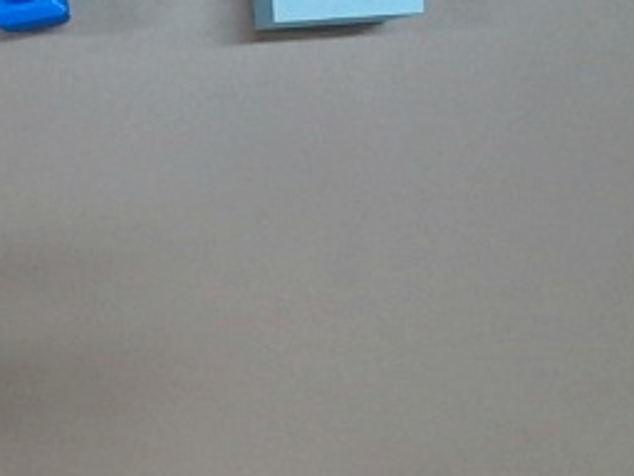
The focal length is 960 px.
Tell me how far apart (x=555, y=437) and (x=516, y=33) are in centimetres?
28.6

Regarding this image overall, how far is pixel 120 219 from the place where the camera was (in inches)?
25.17

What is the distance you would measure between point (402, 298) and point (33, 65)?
0.300 meters

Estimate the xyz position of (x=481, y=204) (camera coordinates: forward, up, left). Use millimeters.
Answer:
(691, 24, -111)

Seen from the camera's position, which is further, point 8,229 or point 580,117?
point 580,117

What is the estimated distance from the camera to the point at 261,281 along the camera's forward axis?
0.666 m

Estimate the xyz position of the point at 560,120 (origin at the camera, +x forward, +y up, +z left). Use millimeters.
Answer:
(694, 83, -165)

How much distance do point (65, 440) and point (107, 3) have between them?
30.1 cm

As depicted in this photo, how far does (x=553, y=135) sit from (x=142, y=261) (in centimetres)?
29.7

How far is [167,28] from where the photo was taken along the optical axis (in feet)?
2.059

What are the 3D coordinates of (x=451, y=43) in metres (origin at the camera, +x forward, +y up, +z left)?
(0.670, 0.134, -0.090)

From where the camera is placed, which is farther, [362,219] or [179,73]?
[362,219]

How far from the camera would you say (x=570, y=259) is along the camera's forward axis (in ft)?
2.328

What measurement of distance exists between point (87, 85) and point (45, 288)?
0.464 feet

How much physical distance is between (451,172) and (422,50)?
8.6cm

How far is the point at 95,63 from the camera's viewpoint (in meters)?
0.621

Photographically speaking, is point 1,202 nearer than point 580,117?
Yes

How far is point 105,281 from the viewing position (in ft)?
2.110

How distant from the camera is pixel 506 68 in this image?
68.0cm

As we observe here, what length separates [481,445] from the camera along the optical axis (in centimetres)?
71.6

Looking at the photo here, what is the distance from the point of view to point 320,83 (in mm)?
655
